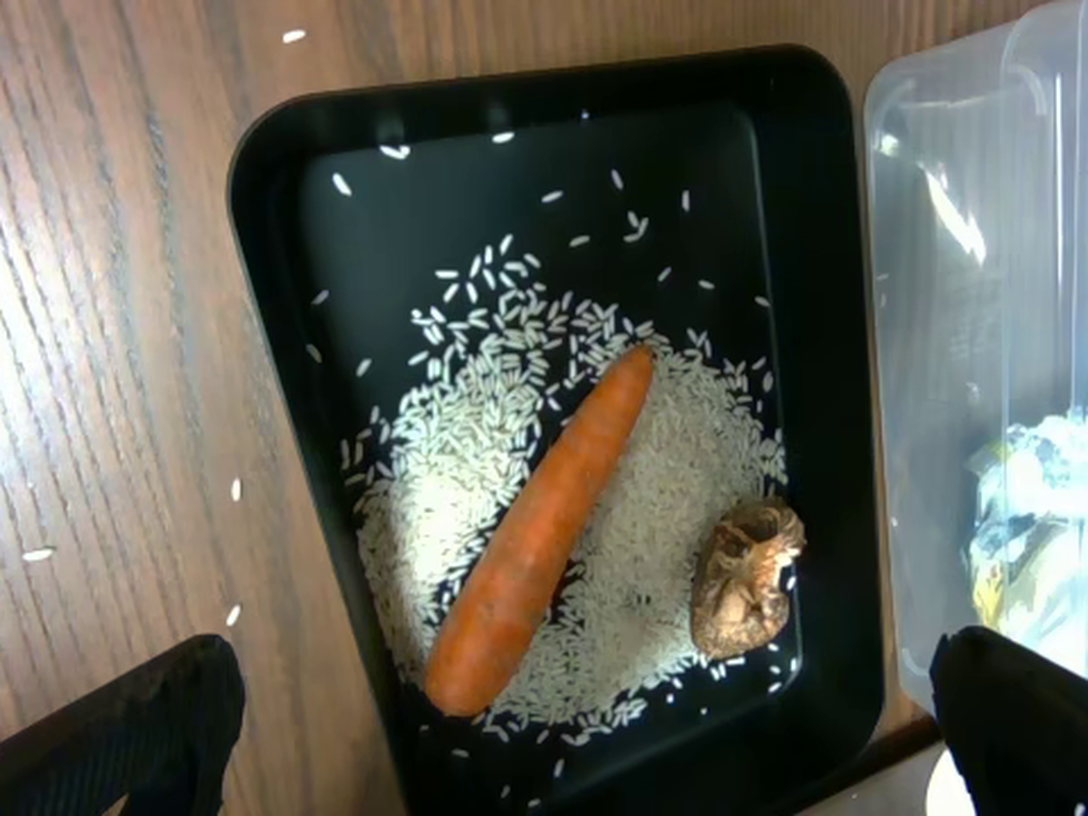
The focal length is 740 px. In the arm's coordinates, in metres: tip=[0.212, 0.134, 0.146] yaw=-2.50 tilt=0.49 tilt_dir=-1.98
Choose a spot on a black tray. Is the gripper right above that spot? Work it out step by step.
Black tray: at (724, 125)
Spot straight below the gripper: (381, 421)
Gap right in the image ≈ 0.122 m
Gap up in the image ≈ 0.096 m
Image right, in the arm's axes = (cos(yaw), sin(yaw)) = (cos(-2.50), sin(-2.50)) = (-0.801, -0.598)
Image up, in the arm's axes = (-sin(yaw), cos(yaw)) = (0.598, -0.801)
Move = gap right * image right + gap up * image up = 0.122 * (-0.801, -0.598) + 0.096 * (0.598, -0.801) = (-0.040, -0.150) m
Goal = tip + move = (0.212, 0.134) + (-0.040, -0.150) = (0.172, -0.016) m
Distance to move = sqrt((-0.040)^2 + (-0.150)^2) = 0.155 m
Lined up (within 0.02 m)? 0.155 >= 0.02, so no
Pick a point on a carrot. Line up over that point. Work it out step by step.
Carrot: at (497, 615)
Spot straight below the gripper: (381, 421)
Gap right in the image ≈ 0.028 m
Gap up in the image ≈ -0.060 m
Image right, in the arm's axes = (cos(yaw), sin(yaw)) = (cos(-2.50), sin(-2.50)) = (-0.801, -0.598)
Image up, in the arm's axes = (-sin(yaw), cos(yaw)) = (0.598, -0.801)
Move = gap right * image right + gap up * image up = 0.028 * (-0.801, -0.598) + (-0.060) * (0.598, -0.801) = (-0.058, 0.031) m
Goal = tip + move = (0.212, 0.134) + (-0.058, 0.031) = (0.154, 0.165) m
Distance to move = sqrt((-0.058)^2 + 0.031^2) = 0.066 m
Lined up before the move (within 0.02 m)? 0.066 >= 0.02, so no
